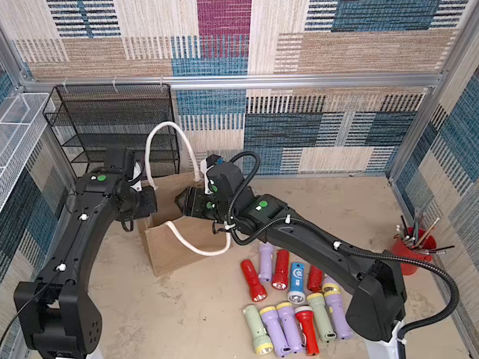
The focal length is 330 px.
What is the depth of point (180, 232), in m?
0.811
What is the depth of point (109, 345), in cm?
85.9
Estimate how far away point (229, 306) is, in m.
0.917
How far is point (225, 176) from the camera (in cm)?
62.3
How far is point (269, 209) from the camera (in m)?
0.619
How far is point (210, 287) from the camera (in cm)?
96.3
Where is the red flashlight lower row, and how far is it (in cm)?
(304, 314), 87.2 cm
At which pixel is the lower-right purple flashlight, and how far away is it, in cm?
(286, 311), 87.8 cm
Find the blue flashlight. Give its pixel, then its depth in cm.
(296, 296), 90.7 cm
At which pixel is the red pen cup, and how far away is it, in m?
(430, 241), 0.927 m
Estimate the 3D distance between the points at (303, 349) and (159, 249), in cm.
45.3
